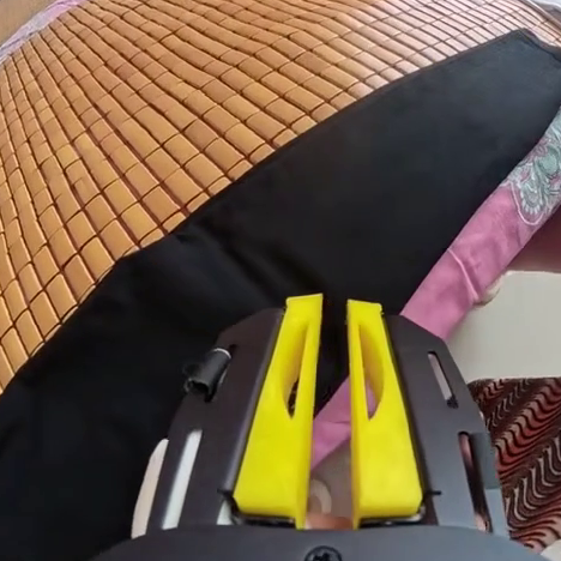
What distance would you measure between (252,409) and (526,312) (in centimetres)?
96.1

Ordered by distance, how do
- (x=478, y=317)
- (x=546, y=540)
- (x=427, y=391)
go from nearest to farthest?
1. (x=427, y=391)
2. (x=546, y=540)
3. (x=478, y=317)

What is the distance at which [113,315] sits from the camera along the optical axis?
253 mm

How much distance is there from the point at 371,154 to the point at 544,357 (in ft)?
2.688

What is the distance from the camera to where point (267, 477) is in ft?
0.210

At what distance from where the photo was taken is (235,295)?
0.816ft

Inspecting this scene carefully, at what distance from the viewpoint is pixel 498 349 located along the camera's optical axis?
743mm

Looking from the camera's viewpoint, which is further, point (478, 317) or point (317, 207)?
point (478, 317)

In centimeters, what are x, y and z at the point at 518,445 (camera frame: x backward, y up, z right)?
(-31.8, -20.5, 29.0)

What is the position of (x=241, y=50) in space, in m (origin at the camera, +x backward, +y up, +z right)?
(-0.373, 0.288, -0.058)

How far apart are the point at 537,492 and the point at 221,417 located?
354 mm

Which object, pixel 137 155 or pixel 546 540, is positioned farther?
pixel 137 155

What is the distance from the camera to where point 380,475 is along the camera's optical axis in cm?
6.1

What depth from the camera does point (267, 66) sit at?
0.354m

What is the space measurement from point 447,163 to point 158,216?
0.879ft

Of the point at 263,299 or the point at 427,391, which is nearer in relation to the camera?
the point at 427,391

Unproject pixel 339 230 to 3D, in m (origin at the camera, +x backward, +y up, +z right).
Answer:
(-0.258, 0.039, 0.046)

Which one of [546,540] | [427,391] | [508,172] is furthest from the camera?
[508,172]

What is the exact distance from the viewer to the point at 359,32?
0.365 metres

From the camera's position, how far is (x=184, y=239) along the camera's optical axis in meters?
0.271

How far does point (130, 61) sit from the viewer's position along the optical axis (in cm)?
41.2

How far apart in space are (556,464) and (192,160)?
0.482 m

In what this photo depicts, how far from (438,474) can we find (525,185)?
337mm
